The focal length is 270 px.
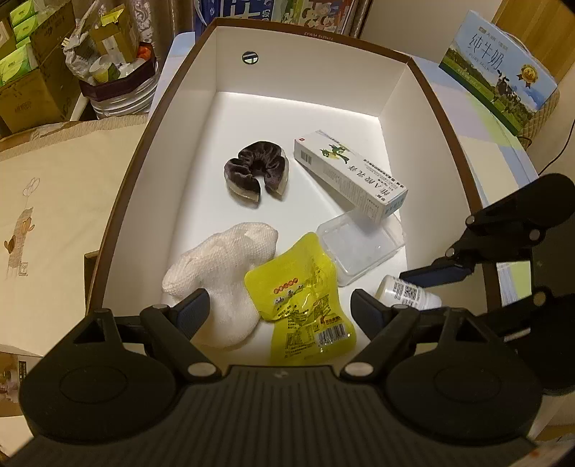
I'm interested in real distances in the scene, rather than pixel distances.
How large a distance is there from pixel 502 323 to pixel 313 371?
106mm

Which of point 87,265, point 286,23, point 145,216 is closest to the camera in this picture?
point 145,216

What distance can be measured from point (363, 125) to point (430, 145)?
13.0 cm

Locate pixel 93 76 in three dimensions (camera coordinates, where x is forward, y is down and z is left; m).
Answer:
(0.599, -0.487, 0.602)

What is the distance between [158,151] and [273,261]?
113mm

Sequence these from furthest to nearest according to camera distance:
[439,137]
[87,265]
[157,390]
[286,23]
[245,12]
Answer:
1. [87,265]
2. [245,12]
3. [286,23]
4. [439,137]
5. [157,390]

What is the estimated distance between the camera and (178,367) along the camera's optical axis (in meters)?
0.060

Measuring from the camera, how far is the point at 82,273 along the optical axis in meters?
0.444

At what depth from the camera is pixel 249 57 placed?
27.6cm

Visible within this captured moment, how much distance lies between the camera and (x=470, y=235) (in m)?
0.142

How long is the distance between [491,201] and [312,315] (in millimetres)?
351

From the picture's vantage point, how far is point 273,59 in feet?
0.916

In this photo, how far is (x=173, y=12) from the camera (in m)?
0.919

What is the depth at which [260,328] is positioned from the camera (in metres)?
0.212

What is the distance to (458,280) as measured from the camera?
0.148 meters

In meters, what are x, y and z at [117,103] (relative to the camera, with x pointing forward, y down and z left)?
(0.715, -0.422, 0.557)

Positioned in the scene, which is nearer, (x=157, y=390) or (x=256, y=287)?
(x=157, y=390)

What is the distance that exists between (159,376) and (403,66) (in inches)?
14.38

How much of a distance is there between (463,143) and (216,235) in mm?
447

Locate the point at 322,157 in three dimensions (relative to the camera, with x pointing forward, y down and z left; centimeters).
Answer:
(25.3, -6.8, -4.0)

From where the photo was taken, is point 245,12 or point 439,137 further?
point 245,12

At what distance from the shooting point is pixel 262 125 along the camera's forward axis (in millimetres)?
310

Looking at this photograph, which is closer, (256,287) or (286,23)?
(256,287)
